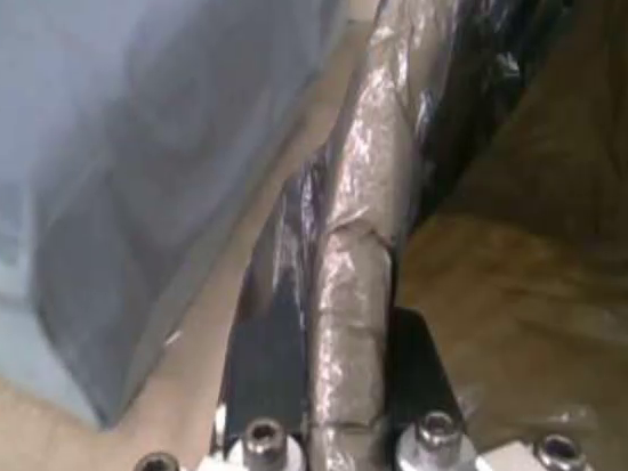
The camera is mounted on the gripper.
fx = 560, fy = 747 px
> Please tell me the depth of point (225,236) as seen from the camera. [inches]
30.1 inches
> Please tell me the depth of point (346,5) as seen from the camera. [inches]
41.3 inches
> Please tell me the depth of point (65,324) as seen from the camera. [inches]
18.0 inches
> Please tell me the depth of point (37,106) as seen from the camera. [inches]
18.4 inches
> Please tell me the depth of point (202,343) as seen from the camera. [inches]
28.1 inches
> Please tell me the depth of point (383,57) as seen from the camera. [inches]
4.9 inches
